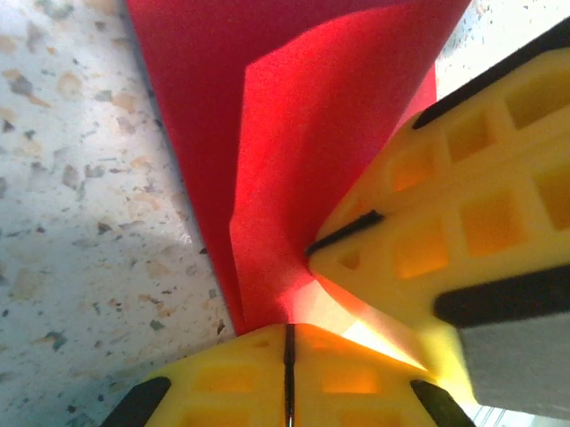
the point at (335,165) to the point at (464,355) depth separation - 4.1 cm.
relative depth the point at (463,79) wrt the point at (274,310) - 4.0 cm.
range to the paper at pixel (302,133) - 8.3 cm.
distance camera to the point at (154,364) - 7.1 cm.
